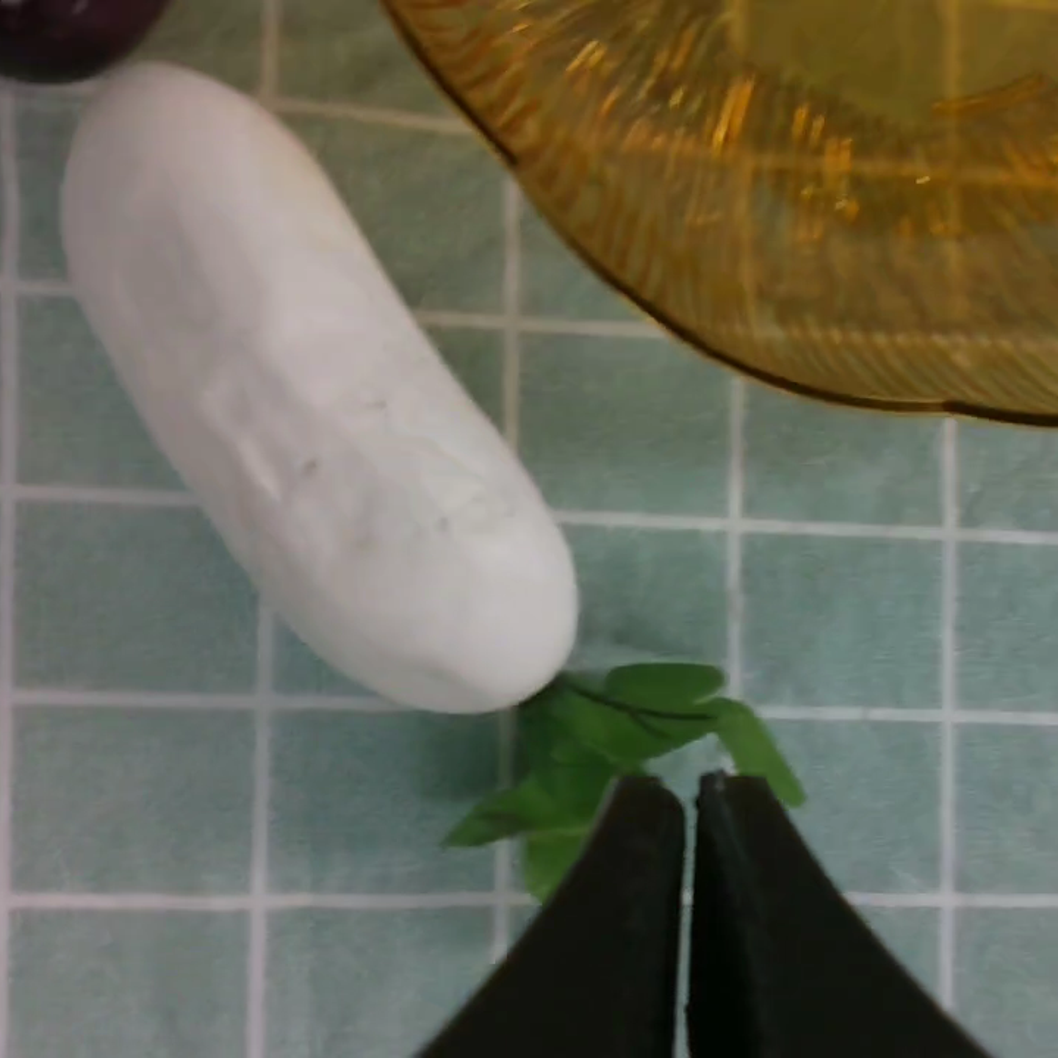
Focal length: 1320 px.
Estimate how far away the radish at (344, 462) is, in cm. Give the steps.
Real size ≈ 12.3 cm
Edge pixels: (98, 97), (508, 705)
Apparent size = √((508 - 98)² + (705 - 97)²) = 733 px
Depth = focal length × real size / apparent size = 1320 × 12.3 / 733 = 22.2 cm
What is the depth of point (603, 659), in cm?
27.2
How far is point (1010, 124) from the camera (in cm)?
29.1
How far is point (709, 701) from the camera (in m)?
0.261
